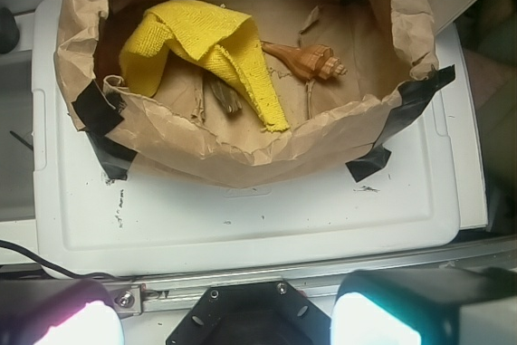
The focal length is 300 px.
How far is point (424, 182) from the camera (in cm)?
28.5
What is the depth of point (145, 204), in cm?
28.4
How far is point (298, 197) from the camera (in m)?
0.284
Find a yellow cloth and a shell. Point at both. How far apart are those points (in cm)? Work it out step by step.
Yellow cloth: pixel (214, 37), depth ≈ 24.9 cm
Shell: pixel (312, 62), depth ≈ 26.8 cm
Gap across the image ≈ 9.1 cm
Depth gap = 26.8 − 24.9 = 1.9 cm
Straight-line distance = √(gap across the image² + depth gap²) = √(9.1² + 1.9²) = 9.3 cm
